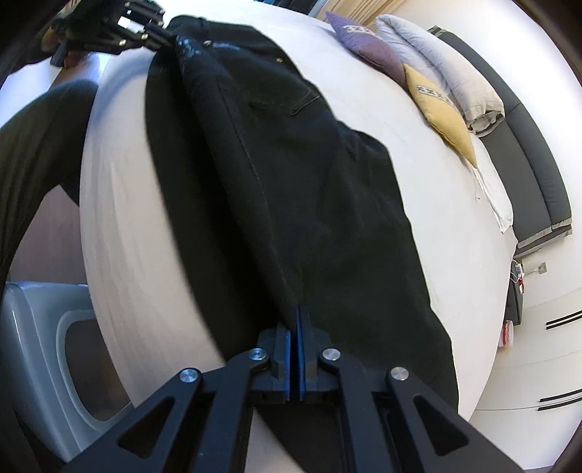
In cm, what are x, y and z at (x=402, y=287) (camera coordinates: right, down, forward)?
(10.4, 3.3, 19.2)

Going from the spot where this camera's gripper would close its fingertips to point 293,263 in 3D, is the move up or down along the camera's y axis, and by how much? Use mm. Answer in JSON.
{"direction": "up", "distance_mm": 29}

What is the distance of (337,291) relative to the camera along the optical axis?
6.49 inches

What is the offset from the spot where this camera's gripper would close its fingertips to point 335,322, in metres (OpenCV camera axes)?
(0.030, 0.014, 0.027)

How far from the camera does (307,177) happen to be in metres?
0.19

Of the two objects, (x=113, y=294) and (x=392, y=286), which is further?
(x=392, y=286)

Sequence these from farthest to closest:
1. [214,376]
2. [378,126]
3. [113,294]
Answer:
[378,126] > [113,294] > [214,376]

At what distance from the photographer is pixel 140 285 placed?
0.12 metres

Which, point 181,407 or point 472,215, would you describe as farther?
point 472,215

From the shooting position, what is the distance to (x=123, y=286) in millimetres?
116

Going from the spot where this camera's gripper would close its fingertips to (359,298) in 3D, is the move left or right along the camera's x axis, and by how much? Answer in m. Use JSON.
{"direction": "right", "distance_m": 0.052}

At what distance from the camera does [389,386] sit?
2.46 inches

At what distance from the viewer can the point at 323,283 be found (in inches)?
6.38

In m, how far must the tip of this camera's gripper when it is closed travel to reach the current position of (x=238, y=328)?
0.04

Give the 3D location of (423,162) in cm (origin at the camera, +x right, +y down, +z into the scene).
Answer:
(30.2, -20.7, 41.8)

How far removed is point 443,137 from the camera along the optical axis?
27.02 inches

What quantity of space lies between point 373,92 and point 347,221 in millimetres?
491

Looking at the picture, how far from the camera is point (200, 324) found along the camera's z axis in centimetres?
13.2

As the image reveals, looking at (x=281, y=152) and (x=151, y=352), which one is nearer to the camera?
(x=151, y=352)

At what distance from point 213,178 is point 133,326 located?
120 mm

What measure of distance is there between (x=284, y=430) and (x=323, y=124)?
0.28m

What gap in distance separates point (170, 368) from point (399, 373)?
0.430 ft

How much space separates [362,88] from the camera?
419mm

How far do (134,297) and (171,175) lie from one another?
0.305ft

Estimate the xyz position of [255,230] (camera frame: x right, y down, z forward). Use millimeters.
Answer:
(-20, -12, 117)

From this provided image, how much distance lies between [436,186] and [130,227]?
1.745ft

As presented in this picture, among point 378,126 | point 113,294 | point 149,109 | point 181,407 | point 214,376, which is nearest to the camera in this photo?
point 181,407
